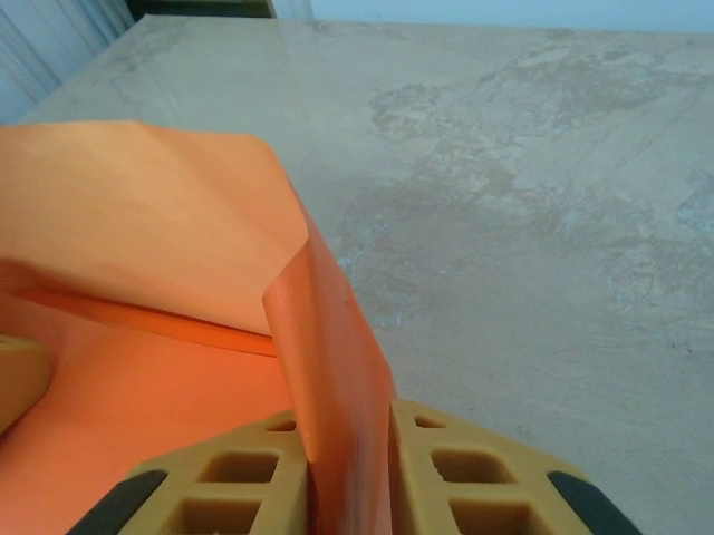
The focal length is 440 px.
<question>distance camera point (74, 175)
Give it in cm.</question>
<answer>11.5</answer>
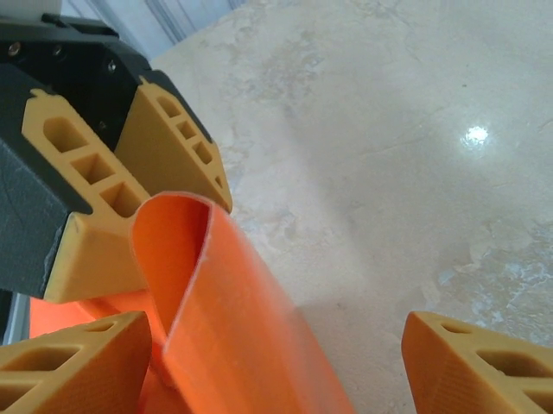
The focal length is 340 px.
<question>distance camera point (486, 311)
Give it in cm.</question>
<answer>20.3</answer>
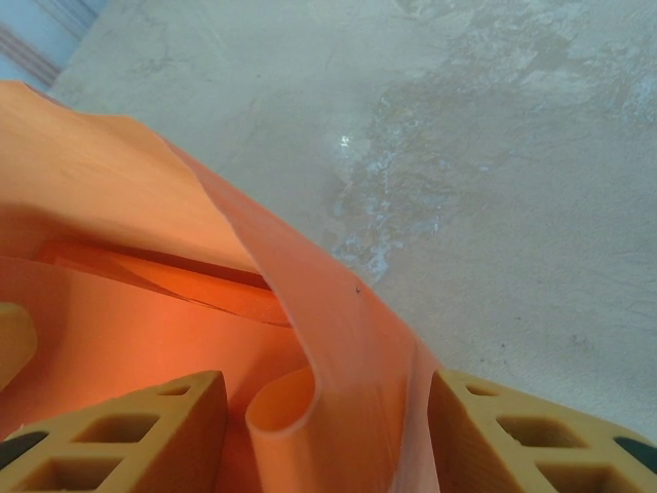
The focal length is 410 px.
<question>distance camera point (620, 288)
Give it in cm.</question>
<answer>20.2</answer>
